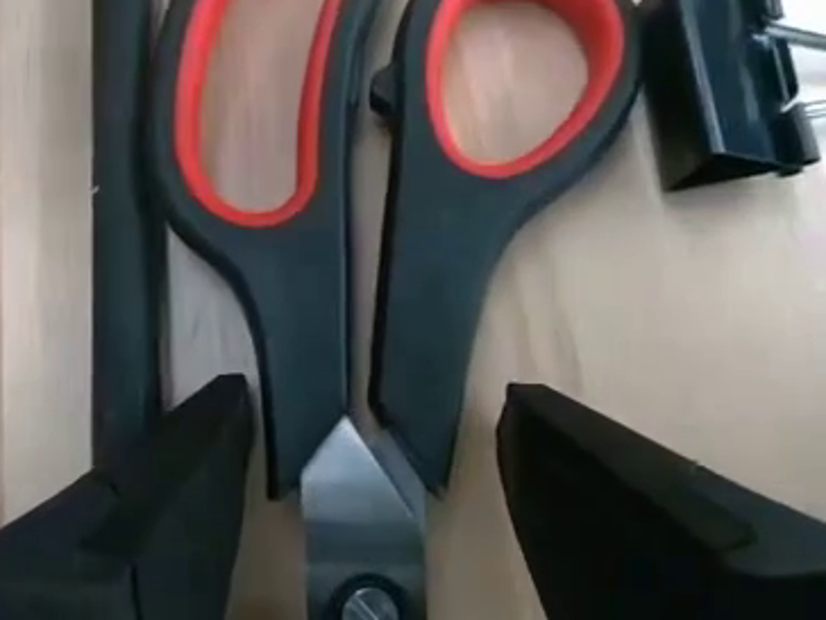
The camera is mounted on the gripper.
**Question:** Relative to the black binder clip, which way, right or left in the camera view, is the gripper's sideways misalignment?
**Answer:** left

**Question:** With the camera turned upside down around its lens axis, which side of the red-handled scissors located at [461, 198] would the black binder clip be on, right or left?
**Answer:** left

